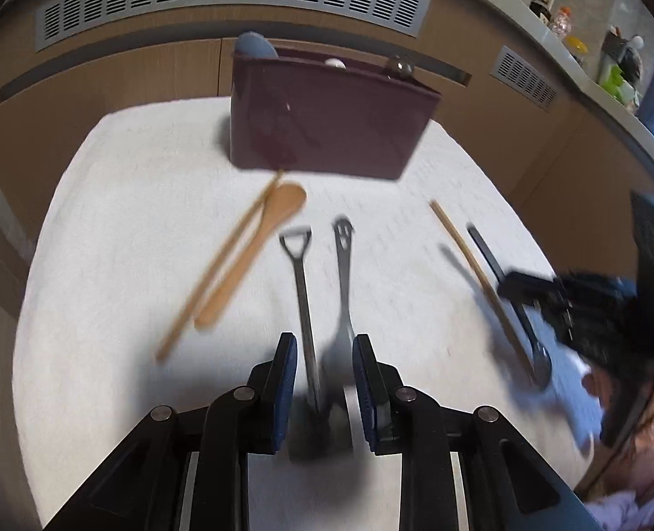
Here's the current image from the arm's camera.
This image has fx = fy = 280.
1. At what distance from the camera does the spot at pixel <256, 377> appear?
(A) 8.6 cm (B) 2.7 cm (C) 4.8 cm
(A)
2. At what distance from the camera does the spot at pixel <97, 209> appear?
(A) 10.5 cm (B) 16.9 cm (C) 6.5 cm
(B)
3. At what distance from the camera does the spot at pixel <218, 194> appear?
(A) 44.4 cm (B) 30.6 cm (C) 21.0 cm (D) 64.5 cm
(C)
4. At what distance from the camera does the spot at pixel <491, 318> appear?
(A) 20.3 cm (B) 41.4 cm
(A)
5. At what distance from the camera does the spot at pixel <193, 179> appear?
(A) 21.5 cm (B) 39.4 cm
(A)
6. At what distance from the camera does the spot at pixel <334, 36> appear?
(A) 59.6 cm (B) 30.4 cm (C) 116.9 cm
(B)
